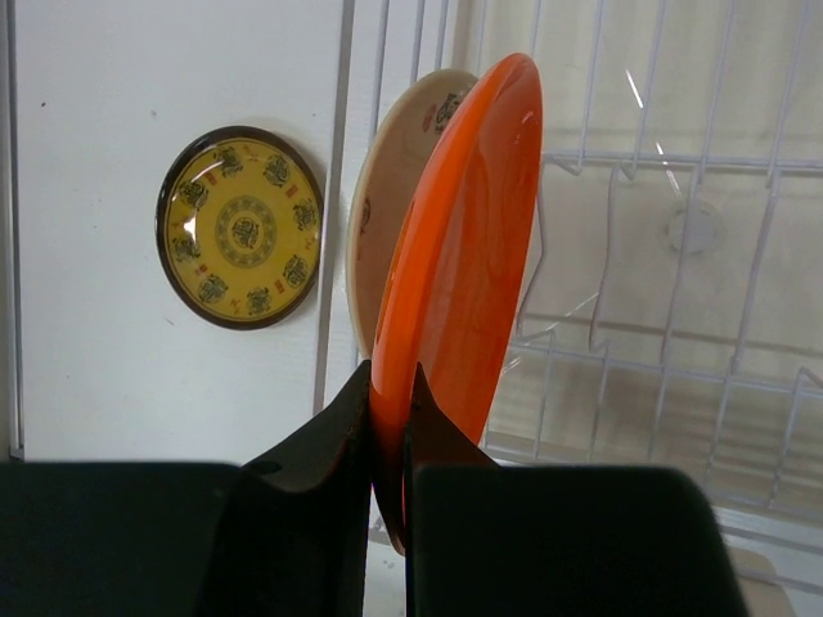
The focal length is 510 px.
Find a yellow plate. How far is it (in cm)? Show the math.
Pixel: (241, 199)
Edge pixels: (232, 327), (244, 128)
Size in pixels = √((244 − 232)² + (327 − 128)²) = 199 px
Real size ≈ 14.9 cm
Depth = focal length × real size ÷ size in pixels = 510 × 14.9 ÷ 199 = 38.2 cm
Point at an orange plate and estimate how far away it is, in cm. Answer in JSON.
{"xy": [455, 275], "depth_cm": 18.5}
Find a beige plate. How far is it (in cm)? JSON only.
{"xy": [413, 127], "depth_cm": 19.9}
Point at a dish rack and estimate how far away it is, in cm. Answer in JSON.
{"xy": [666, 346], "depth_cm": 29.1}
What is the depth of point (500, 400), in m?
0.324
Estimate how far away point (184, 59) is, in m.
0.390
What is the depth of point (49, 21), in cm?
42.8
